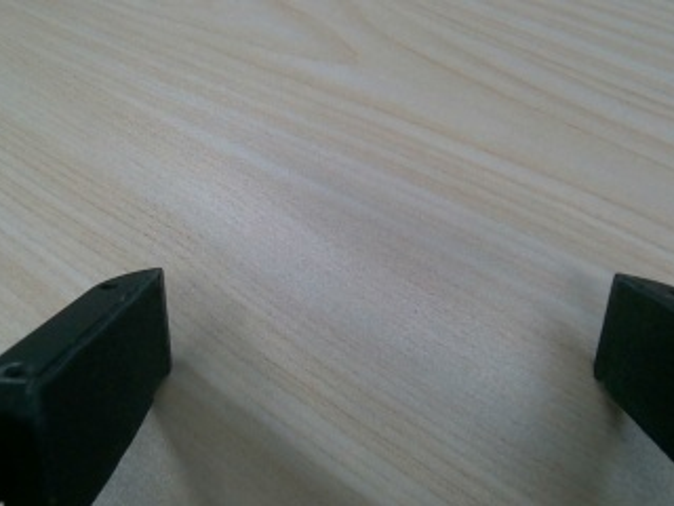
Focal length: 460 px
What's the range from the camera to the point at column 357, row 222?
roughly 115 mm

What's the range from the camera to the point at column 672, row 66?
roughly 142 mm

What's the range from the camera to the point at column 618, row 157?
roughly 125 mm

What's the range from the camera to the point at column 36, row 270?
roughly 109 mm

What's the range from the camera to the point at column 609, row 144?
roughly 127 mm

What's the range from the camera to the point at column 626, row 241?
roughly 113 mm

